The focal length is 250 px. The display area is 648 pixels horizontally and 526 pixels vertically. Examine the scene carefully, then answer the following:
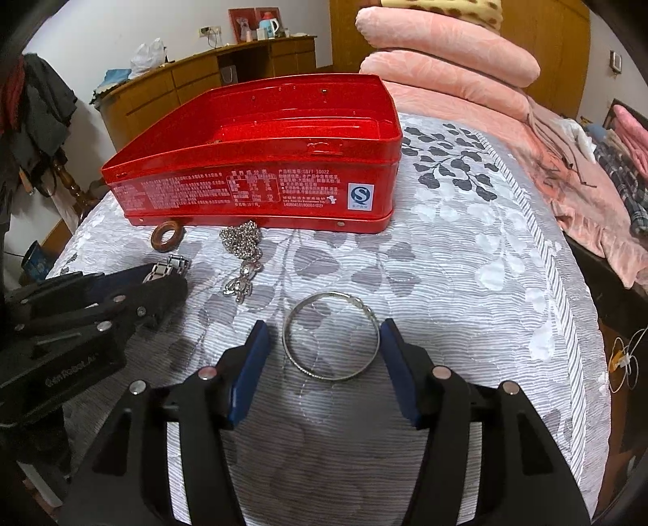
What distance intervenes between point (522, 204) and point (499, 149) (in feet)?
0.442

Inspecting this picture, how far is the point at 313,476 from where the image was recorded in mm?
80

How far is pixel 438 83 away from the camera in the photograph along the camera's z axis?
0.597 m

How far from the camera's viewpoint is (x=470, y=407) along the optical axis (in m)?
0.056

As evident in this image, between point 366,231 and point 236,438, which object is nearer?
point 236,438

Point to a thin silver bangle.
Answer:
[329, 295]

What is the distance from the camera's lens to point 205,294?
140mm

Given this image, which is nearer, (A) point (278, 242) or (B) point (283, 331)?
(B) point (283, 331)

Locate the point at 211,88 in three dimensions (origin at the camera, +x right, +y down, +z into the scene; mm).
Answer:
(-783, -1224, 1258)

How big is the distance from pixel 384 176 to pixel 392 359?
0.311 ft

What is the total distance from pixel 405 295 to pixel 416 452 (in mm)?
85

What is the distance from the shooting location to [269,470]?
0.081 meters

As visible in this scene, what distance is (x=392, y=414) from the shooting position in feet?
0.316

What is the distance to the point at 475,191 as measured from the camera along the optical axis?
193 mm

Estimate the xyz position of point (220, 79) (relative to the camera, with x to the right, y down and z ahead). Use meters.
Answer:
(-0.753, -1.346, 1.303)

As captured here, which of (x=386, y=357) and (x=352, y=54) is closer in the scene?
(x=386, y=357)

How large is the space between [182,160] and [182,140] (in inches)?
6.82

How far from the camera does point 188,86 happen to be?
1.100 meters

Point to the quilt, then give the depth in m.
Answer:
(446, 262), 0.145 m
